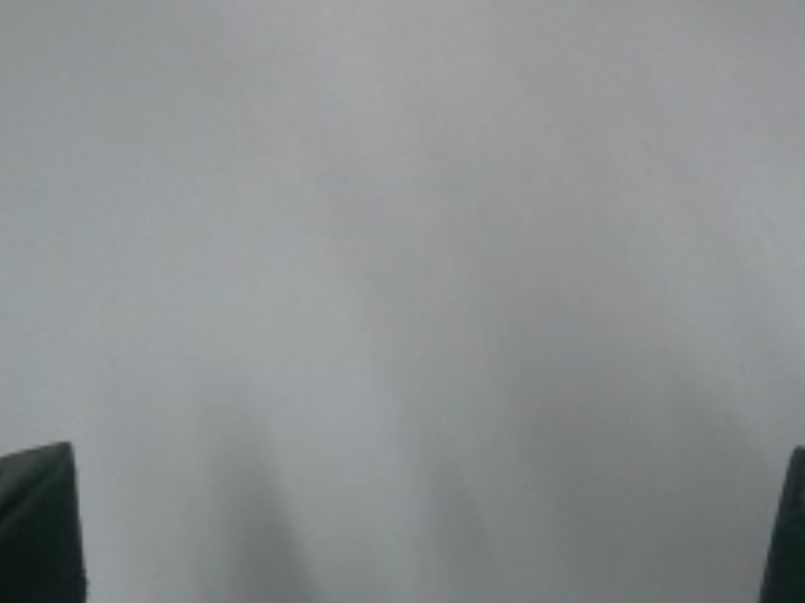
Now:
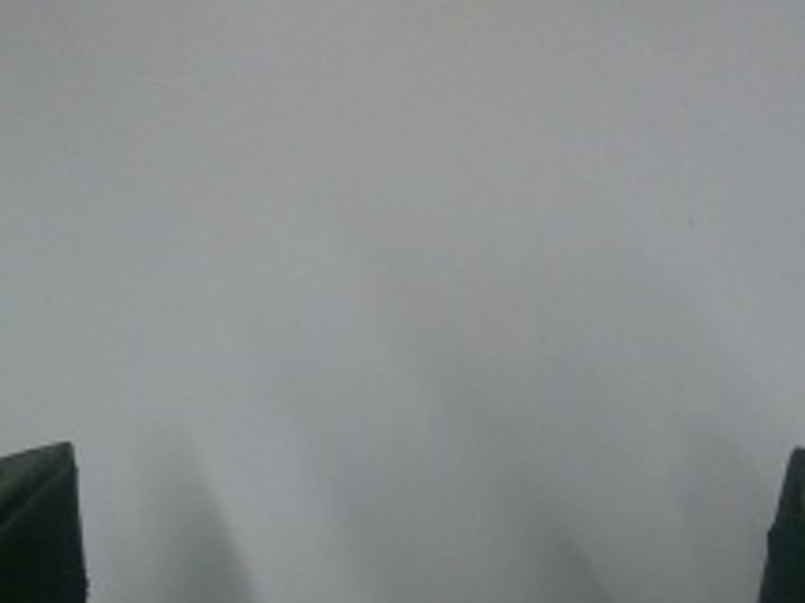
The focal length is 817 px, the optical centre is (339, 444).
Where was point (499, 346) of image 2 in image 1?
[524, 467]
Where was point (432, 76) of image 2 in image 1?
[511, 145]
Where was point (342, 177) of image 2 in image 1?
[404, 254]
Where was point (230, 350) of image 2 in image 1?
[273, 430]
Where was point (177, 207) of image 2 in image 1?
[239, 262]
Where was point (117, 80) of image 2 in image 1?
[193, 98]
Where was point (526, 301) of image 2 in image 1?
[557, 423]
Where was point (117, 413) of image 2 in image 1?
[163, 481]
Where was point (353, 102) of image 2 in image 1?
[427, 164]
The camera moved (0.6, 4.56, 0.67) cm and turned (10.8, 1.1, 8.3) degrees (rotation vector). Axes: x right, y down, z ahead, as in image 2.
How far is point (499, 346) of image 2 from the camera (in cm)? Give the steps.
Same point in image 1: (524, 467)
Lens distortion: small
With the camera's turn undone = (524, 467) rotated by (-10.8, -1.1, -8.3) degrees = (524, 596)
Shift in y = 596 − 346 = 250 px
Pixels from centre = 596 − 444 = 152 px
Depth = (focal length × move down − pixels from centre × move ahead) / shift = (817 × 4.56 − 152 × 0.67) / 250 = (3725.52 − 101.84) / 250 = 3623.68 / 250 = 14.5 cm
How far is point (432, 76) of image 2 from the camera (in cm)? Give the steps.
Same point in image 1: (511, 145)
Lens distortion: small
With the camera's turn undone = (511, 145) rotated by (-10.8, -1.1, -8.3) degrees = (455, 291)
Shift in y = 291 − 76 = 215 px
Pixels from centre = 291 − 444 = -153 px
Depth = (focal length × move down − pixels from centre × move ahead) / shift = (817 × 4.56 − (-153) × 0.67) / 215 = (3725.52 − (-102.51)) / 215 = 3828.03 / 215 = 17.8 cm
